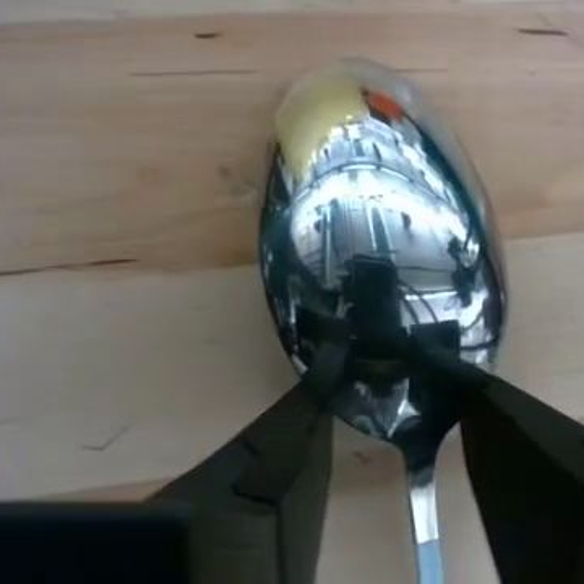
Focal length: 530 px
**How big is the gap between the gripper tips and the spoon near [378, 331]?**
I'd put it at 1.0 in.

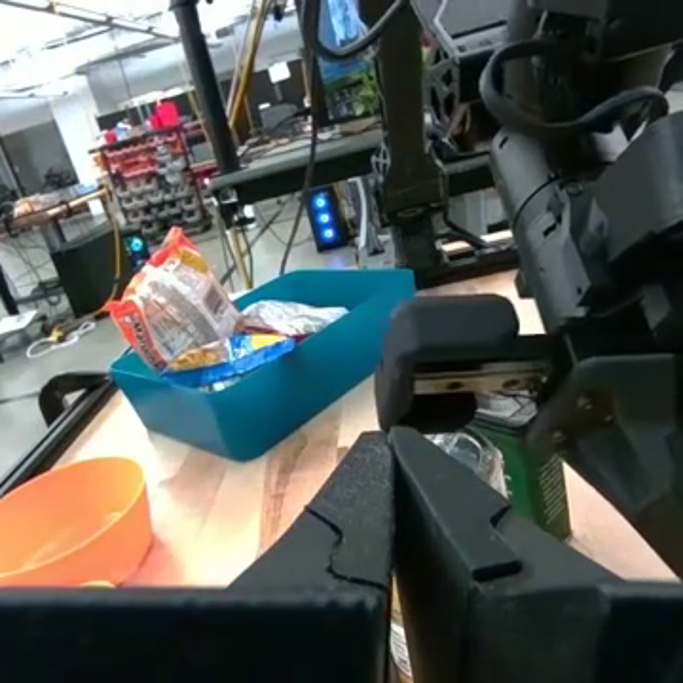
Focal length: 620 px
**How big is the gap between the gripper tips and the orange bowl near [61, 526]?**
I'd put it at 15.6 in.

